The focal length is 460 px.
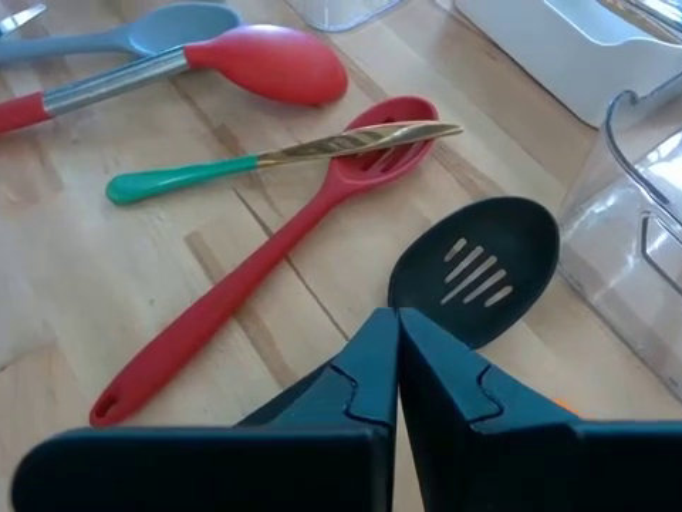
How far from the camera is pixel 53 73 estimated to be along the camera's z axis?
1.162ft

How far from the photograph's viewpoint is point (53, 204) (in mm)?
304

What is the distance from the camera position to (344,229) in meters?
0.290

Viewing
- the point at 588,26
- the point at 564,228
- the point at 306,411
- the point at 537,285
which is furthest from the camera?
the point at 588,26

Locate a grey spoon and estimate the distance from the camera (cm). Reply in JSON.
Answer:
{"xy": [137, 30], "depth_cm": 34.5}

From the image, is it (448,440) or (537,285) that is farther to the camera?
(537,285)

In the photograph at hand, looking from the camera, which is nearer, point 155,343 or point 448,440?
point 448,440

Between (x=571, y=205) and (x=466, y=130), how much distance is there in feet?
0.286

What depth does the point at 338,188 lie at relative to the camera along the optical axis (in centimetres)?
28.5

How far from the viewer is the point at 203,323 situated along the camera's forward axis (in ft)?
0.835

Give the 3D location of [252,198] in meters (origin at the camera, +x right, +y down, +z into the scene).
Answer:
(-0.057, -0.037, 0.302)

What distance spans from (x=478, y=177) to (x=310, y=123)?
122 millimetres

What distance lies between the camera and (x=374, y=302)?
270 mm

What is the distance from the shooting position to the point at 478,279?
0.266 metres

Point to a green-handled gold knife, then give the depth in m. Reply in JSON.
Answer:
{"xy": [264, 160], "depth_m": 0.301}

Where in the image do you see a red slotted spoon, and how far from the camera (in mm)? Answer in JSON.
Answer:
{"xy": [264, 270], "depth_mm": 270}

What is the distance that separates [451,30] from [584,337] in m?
0.254

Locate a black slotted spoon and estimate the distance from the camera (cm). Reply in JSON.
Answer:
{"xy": [476, 270], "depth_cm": 26.7}

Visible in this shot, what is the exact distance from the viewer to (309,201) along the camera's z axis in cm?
29.9

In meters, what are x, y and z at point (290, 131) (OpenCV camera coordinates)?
(-0.035, -0.087, 0.324)

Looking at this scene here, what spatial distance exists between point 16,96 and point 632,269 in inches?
17.29
